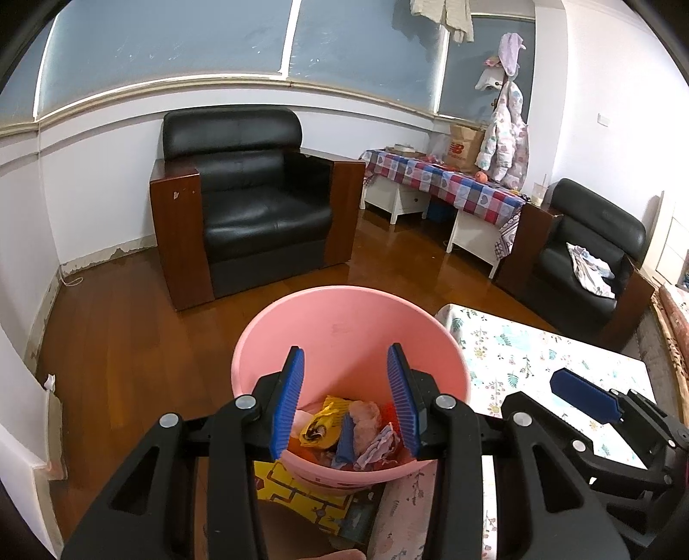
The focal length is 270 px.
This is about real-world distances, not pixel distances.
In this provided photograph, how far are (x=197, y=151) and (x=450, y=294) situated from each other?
1.502 m

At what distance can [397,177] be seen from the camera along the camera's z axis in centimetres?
180.8

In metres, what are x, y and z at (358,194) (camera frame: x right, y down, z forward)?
(0.058, -0.408, 1.179)

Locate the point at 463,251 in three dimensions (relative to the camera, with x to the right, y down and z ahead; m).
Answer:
(0.850, -0.229, 1.787)

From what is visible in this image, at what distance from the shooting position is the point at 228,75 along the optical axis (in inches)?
41.36

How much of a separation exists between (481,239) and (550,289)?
0.553 m

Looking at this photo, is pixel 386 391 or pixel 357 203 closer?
pixel 386 391

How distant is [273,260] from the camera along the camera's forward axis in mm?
1088

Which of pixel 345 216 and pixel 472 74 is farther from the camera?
pixel 472 74

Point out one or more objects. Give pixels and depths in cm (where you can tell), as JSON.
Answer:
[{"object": "padded jacket", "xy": [504, 134], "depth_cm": 130.9}, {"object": "black leather armchair", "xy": [254, 203], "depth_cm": 108.2}, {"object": "wood floor", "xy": [112, 328]}, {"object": "cardboard box", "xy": [465, 149], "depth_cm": 158.9}, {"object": "checked cloth", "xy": [448, 181], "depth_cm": 150.7}]

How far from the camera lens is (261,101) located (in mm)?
1248

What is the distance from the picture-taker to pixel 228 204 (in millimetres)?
1037

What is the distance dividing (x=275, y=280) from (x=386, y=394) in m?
0.911

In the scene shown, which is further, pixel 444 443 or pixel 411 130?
pixel 411 130

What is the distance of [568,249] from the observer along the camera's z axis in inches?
44.54

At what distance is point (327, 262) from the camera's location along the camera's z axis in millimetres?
1306

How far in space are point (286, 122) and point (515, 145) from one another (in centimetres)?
154.4

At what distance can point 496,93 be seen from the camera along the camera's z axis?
1.547 m
